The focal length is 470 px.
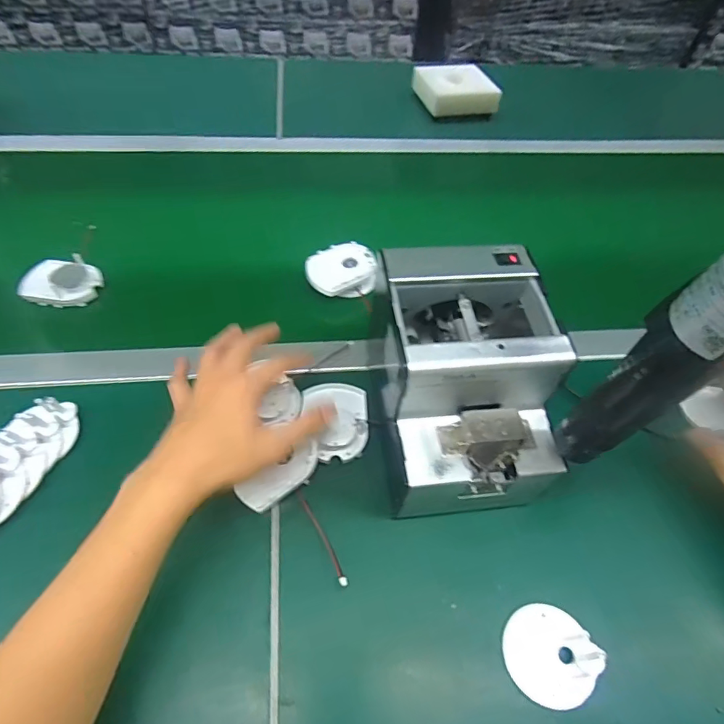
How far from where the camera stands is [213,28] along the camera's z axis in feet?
5.607

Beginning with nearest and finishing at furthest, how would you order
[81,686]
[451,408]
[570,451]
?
[81,686] < [570,451] < [451,408]

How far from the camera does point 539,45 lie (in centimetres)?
191.4

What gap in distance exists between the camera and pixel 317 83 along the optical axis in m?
0.898

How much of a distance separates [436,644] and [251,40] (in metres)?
2.033

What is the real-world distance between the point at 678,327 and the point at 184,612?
0.375 m

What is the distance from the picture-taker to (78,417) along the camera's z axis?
427mm

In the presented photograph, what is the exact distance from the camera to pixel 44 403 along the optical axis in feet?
1.346

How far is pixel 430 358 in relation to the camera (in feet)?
1.026

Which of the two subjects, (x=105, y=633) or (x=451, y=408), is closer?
(x=105, y=633)

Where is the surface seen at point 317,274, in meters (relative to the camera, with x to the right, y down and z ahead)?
(-0.051, -0.100, 0.536)

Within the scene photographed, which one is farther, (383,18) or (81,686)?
(383,18)

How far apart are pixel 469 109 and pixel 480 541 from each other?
0.737 metres

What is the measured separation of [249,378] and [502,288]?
21.6 centimetres

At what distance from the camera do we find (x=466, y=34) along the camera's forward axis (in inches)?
72.74

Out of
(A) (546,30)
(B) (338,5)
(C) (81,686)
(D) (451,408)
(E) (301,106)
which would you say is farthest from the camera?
(A) (546,30)

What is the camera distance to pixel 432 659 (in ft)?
1.602

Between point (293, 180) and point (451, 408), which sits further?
point (293, 180)

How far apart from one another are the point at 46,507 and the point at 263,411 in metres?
0.194

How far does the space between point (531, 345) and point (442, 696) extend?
1.270 ft

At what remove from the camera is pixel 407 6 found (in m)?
1.740

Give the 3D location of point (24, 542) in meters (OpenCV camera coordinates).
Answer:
(-0.271, 0.145, 0.374)

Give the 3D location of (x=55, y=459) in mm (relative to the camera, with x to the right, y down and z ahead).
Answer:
(-266, 85, 403)
